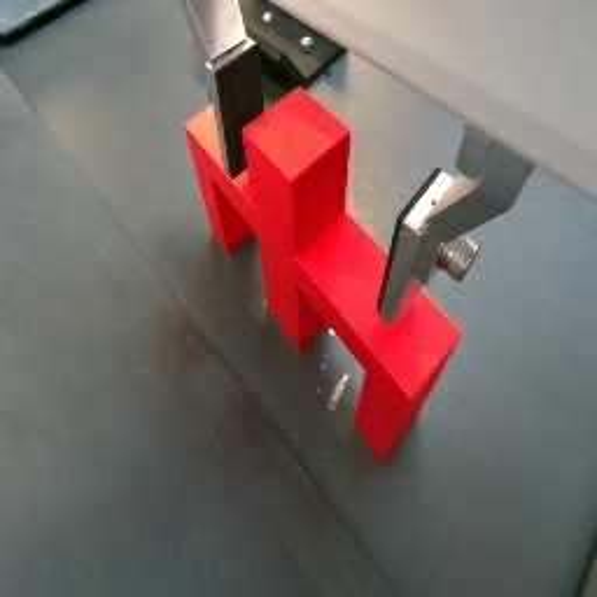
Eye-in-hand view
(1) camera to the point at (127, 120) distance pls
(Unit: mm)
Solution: 309 millimeters
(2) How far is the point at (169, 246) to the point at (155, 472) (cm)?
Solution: 14.3 centimeters
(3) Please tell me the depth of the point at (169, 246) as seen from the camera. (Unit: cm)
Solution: 25.0 centimeters
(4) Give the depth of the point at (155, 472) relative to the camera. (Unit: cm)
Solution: 13.3 centimeters
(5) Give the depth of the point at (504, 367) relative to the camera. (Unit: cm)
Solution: 20.1 centimeters
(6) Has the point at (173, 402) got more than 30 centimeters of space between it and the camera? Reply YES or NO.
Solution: NO
